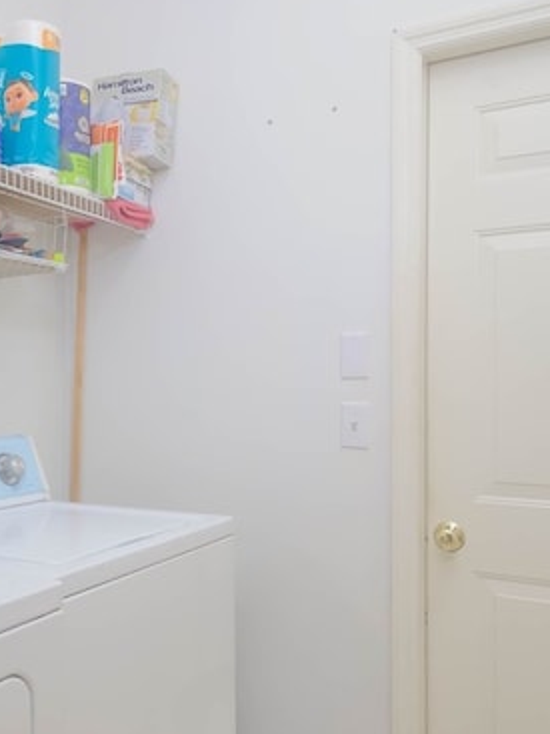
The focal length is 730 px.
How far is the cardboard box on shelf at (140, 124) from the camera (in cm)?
202.3
